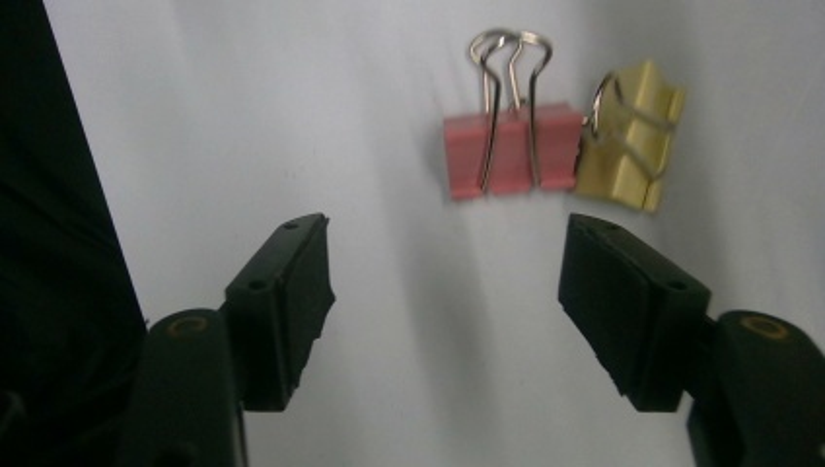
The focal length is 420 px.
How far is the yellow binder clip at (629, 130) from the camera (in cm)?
12.1
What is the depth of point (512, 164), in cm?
13.5
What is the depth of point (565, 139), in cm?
12.8
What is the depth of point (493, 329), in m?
0.153
